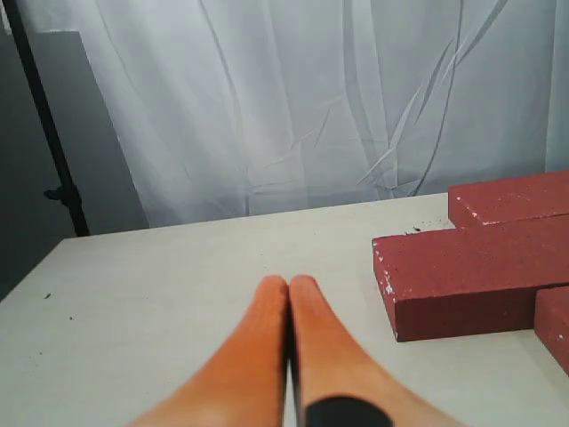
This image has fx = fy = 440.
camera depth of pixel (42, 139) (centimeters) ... 75.0
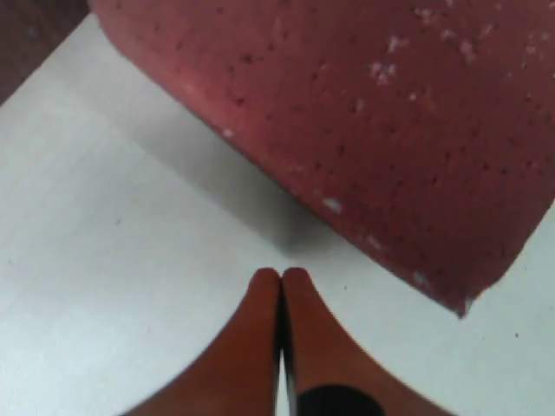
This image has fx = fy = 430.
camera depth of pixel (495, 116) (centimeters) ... 10.9
